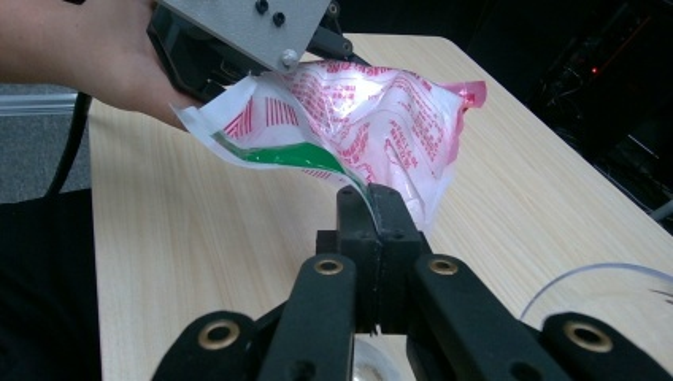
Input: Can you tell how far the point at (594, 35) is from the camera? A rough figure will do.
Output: 167 cm
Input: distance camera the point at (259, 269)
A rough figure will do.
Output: 27 cm
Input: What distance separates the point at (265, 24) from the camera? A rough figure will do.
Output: 12 cm
